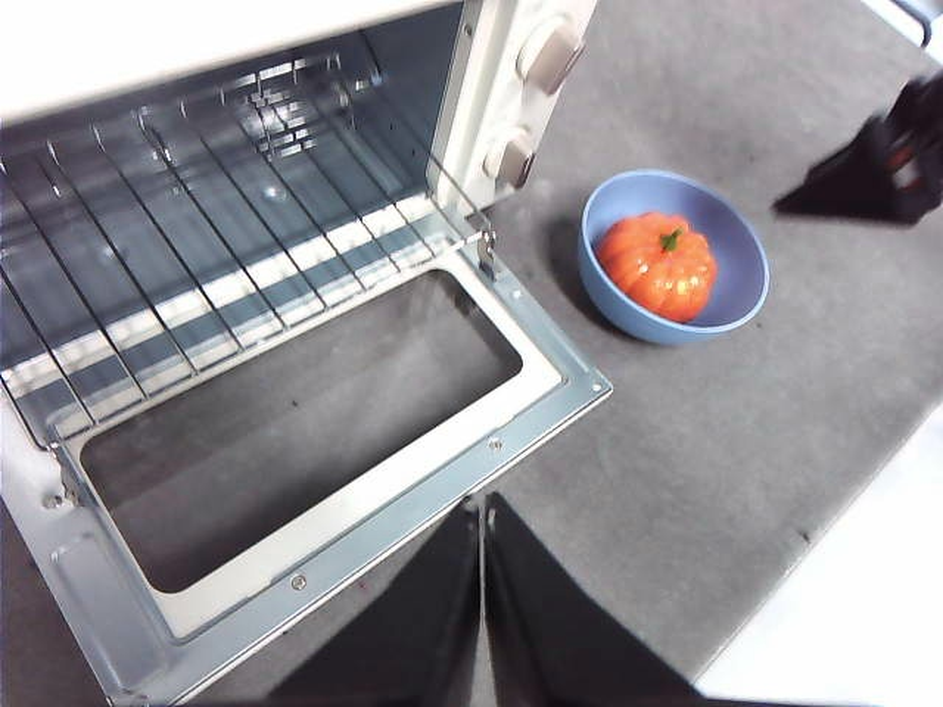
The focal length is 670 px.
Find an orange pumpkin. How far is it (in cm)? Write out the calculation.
Location: (659, 261)
Opposite edges: (616, 223), (706, 301)
Size in the image = √((706 - 616)² + (301 - 223)²) = 119 px
True size ≈ 8.1 cm
Distance = focal length · true size / size in the image = 670 · 8.1 / 119 = 45.6 cm
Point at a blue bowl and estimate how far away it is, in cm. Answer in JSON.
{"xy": [637, 192], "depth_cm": 49.4}
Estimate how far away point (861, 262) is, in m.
0.58
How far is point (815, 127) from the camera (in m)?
0.66
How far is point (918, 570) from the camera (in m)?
0.43
